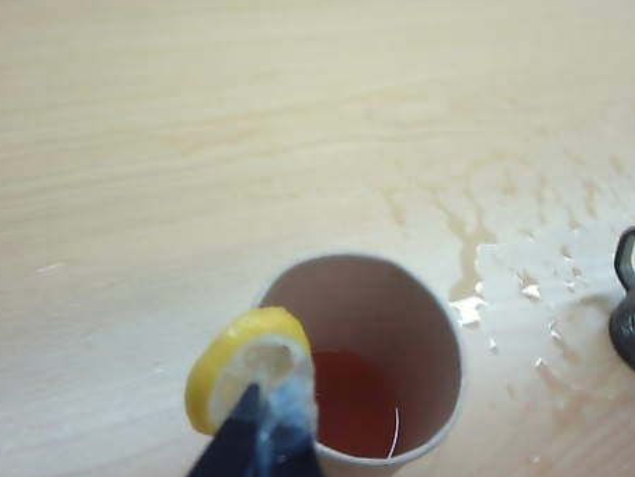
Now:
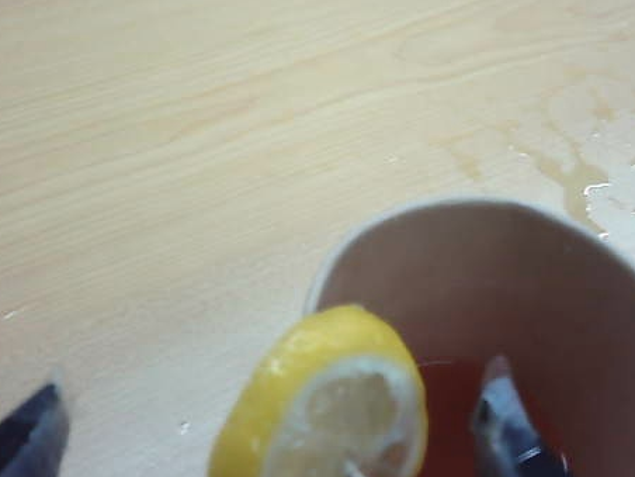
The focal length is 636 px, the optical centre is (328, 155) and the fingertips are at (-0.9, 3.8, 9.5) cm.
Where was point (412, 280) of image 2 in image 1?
[323, 297]
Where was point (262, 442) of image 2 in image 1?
[218, 369]
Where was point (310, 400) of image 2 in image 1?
[247, 352]
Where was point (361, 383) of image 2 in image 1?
[275, 349]
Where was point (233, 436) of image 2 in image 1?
[204, 363]
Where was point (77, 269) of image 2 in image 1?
[98, 243]
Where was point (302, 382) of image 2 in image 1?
[244, 342]
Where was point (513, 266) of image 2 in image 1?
[385, 300]
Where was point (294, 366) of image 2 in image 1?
[241, 333]
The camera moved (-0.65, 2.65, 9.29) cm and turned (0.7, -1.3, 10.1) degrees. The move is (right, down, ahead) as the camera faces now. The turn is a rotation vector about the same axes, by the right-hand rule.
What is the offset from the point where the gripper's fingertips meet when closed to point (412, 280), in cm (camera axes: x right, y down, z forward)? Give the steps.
Same point in image 1: (323, 297)
Lens distortion: small
Without the rotation = (323, 297) rotated by (-0.7, 1.3, -10.1) degrees = (363, 303)
Shift in x = 363 - 412 = -49 px
Pixels from centre = 363 - 328 = 35 px
Depth = (focal length * move right - pixels from centre * move ahead) / shift = (636 * (-0.65) - 35 * 9.29) / (-49) = (-413.4 - 325.15) / (-49) = -738.55 / (-49) = 15.1 cm
Right of the camera = (x - centre x) * depth / focal length = (412 - 328) * 15.1 / 636 = 2.0 cm
Down from the camera = (y - centre y) * depth / focal length = (280 - 155) * 15.1 / 636 = 3.0 cm
From the fingertips = (right, down, depth) - fingertips = (2.0, 3.0, 15.1) - (-0.9, 3.8, 9.5) = (2.9, -0.8, 5.6) cm
Between the fingers? no
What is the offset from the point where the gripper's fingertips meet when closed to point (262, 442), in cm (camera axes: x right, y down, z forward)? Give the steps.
Same point in image 1: (218, 369)
Lens distortion: small
Without the rotation = (218, 369) rotated by (-0.7, 1.3, -10.1) degrees = (272, 392)
Shift in y = 392 - 442 = -50 px
Pixels from centre = 392 - 155 = 237 px
Depth = (focal length * move down - pixels from centre * move ahead) / shift = (636 * 2.65 - 237 * 9.29) / (-50) = (1685.4 - 2201.73) / (-50) = -516.33 / (-50) = 10.3 cm
Right of the camera = (x - centre x) * depth / focal length = (262 - 328) * 10.3 / 636 = -1.1 cm
Down from the camera = (y - centre y) * depth / focal length = (442 - 155) * 10.3 / 636 = 4.6 cm
From the fingertips = (right, down, depth) - fingertips = (-1.1, 4.6, 10.3) - (-0.9, 3.8, 9.5) = (-0.2, 0.8, 0.8) cm
Between the fingers? maybe
